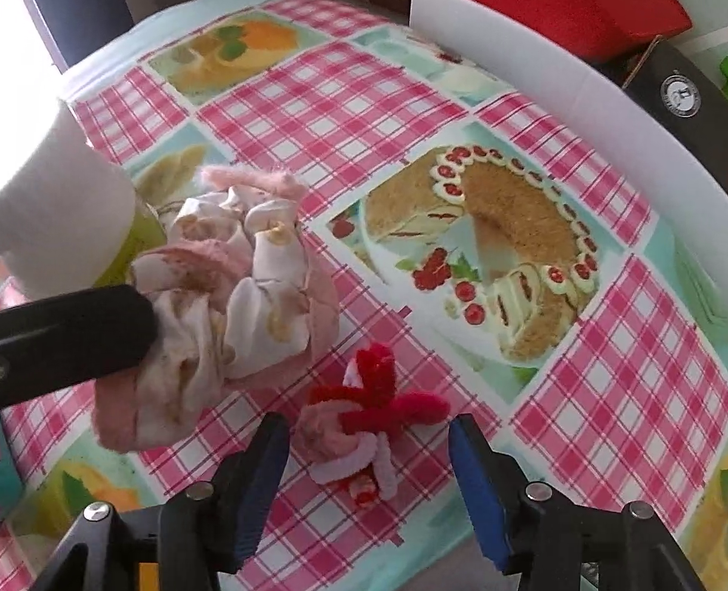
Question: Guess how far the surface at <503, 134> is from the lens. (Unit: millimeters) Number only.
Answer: 192

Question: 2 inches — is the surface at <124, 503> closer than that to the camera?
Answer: no

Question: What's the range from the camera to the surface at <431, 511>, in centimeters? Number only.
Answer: 11.8

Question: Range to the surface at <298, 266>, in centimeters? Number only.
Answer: 10.0

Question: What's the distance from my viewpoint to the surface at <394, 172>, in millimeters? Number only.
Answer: 179

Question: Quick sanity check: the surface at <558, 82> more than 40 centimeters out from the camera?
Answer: no

